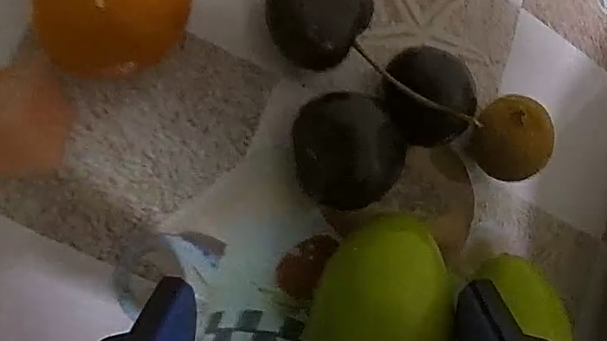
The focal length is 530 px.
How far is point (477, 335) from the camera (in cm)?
10.2
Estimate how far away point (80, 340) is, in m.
0.12
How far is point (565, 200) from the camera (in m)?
0.17
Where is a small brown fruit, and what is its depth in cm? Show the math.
Position in the image: (512, 135)
Edges: (500, 181), (525, 96)
Apparent span = √((525 - 500)² + (181 - 96)²) = 89 px
Actual span ≈ 2.6 cm
Distance from the camera = focal length × actual span / apparent span = 530 × 2.6 / 89 = 15.5 cm
